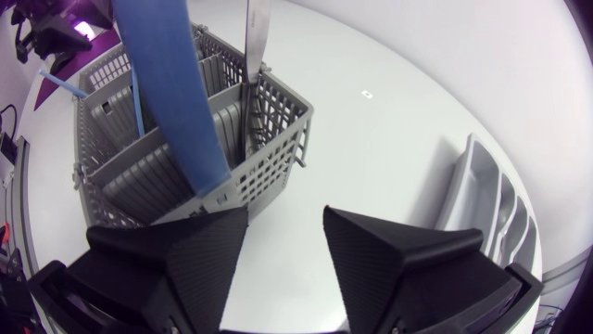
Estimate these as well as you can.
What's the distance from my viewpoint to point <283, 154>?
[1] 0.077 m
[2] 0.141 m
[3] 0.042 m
2
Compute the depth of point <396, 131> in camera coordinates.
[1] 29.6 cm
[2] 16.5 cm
1
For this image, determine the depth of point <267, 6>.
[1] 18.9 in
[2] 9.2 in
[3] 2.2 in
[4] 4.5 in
4
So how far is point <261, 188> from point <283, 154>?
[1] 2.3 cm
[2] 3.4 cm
2
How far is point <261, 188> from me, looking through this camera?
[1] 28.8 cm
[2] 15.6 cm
2
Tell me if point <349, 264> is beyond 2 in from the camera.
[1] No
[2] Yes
2
